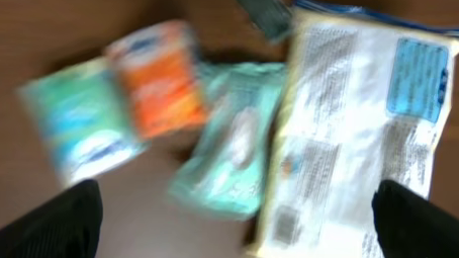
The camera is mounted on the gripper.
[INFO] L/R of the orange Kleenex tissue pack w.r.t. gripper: left
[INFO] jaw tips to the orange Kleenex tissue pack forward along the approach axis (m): 0.141
